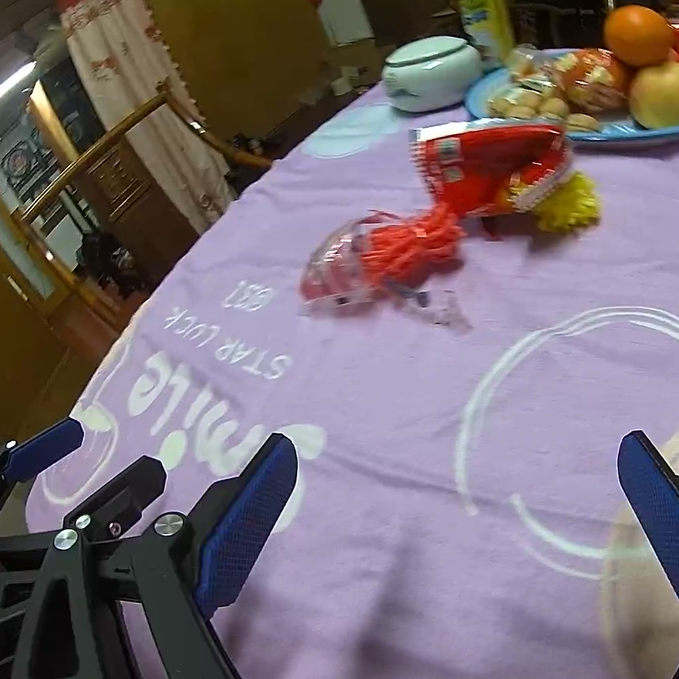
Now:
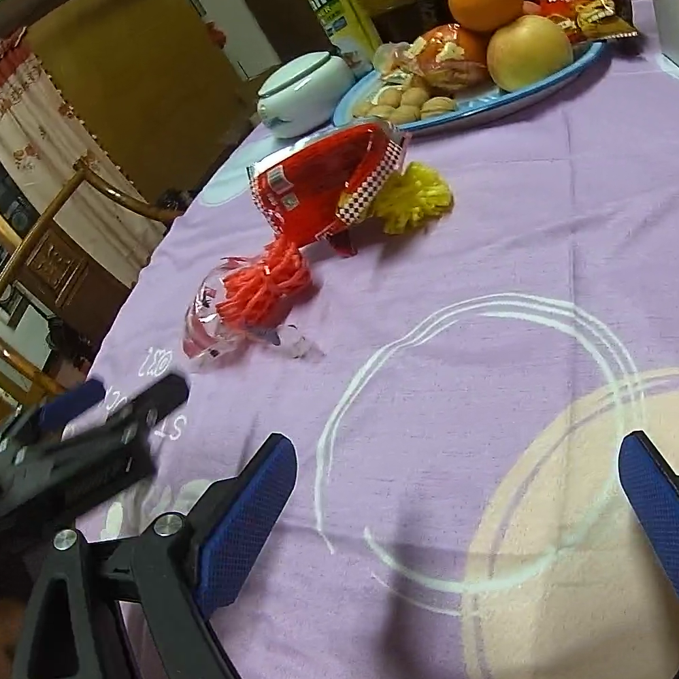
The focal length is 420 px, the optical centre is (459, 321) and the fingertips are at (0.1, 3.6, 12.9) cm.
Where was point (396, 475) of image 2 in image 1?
[549, 448]
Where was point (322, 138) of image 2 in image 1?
[506, 126]
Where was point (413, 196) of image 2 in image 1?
[573, 202]
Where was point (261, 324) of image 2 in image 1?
[400, 283]
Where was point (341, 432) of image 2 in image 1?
[493, 401]
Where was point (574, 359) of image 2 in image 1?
out of view
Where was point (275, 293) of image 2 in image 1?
[423, 257]
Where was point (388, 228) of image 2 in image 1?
[542, 225]
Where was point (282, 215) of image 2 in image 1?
[442, 184]
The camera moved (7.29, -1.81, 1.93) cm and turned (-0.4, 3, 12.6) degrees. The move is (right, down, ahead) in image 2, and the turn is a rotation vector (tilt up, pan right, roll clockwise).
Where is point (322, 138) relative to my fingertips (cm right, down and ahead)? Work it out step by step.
Same point in image 1: (506, 126)
Lens distortion: too large to triangulate
Depth by eye ≈ 23.0 cm
Right of the camera ≈ -8.4 cm
Down from the camera ≈ -11.2 cm
From the fingertips = (right, down, depth) - fingertips = (-8.4, -11.2, 23.0) - (0.1, 3.6, 12.9) = (-8.5, -14.8, 10.1) cm
Would the fingertips close on that exact spot? no
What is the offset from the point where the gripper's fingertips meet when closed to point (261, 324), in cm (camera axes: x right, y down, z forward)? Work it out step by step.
Same point in image 1: (400, 283)
Lens distortion: too large to triangulate
Depth by eye ≈ 25.7 cm
Right of the camera ≈ -13.2 cm
Down from the camera ≈ 0.2 cm
From the fingertips = (right, down, depth) - fingertips = (-13.2, 0.2, 25.7) - (0.1, 3.6, 12.9) = (-13.3, -3.4, 12.8) cm
Would the fingertips close on that exact spot? no
